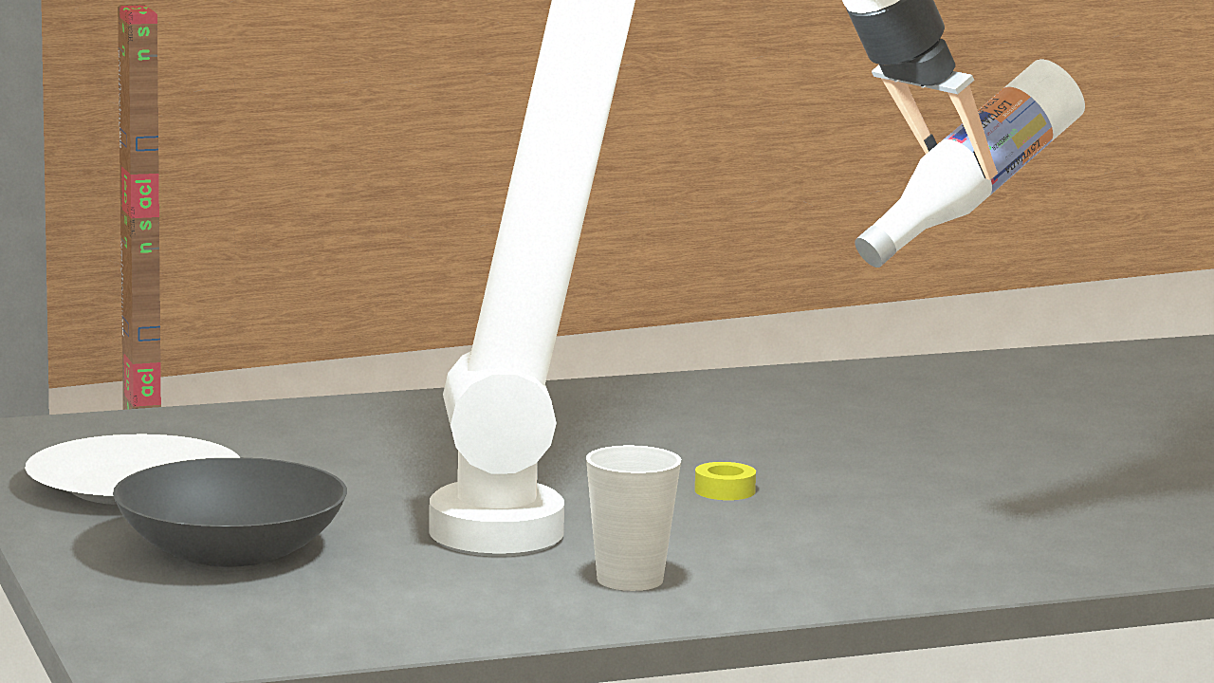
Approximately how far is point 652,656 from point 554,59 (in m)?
0.485

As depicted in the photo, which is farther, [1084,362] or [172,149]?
[172,149]

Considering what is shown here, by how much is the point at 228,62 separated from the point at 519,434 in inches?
154.48

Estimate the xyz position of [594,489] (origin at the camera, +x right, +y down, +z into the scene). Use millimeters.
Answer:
(-10, 117, 2478)

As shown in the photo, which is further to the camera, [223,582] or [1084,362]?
[1084,362]

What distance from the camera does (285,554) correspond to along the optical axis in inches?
99.38

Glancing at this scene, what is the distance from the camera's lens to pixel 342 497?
254.0 cm

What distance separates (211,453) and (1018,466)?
730 millimetres

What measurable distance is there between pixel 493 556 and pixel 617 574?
0.420ft

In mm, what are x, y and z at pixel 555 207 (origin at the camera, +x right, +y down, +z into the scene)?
(-42, -108, 2517)

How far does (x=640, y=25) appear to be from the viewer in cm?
677.5

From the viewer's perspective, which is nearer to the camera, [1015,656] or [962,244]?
[1015,656]

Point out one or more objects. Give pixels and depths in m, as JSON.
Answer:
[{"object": "plate", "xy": [113, 461], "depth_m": 2.774}]

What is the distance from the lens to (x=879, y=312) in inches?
281.47

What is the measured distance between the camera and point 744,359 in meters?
6.713

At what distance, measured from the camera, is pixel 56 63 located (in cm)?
618.7

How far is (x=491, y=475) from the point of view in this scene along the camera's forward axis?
256.8 cm

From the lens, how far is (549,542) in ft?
8.468
